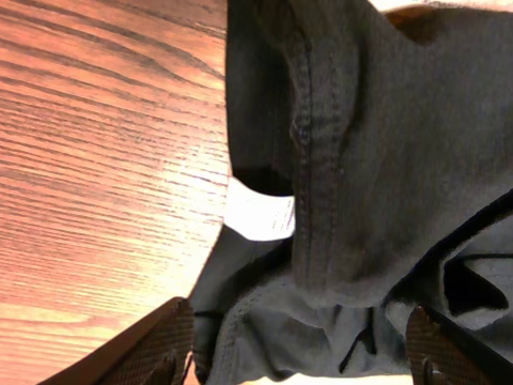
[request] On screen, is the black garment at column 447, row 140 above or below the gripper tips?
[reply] above
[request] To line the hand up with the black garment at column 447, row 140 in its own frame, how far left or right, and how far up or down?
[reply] right: 5.2 centimeters, up: 3.5 centimeters
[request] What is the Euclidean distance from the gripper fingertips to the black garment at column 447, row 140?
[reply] 7.9 centimeters
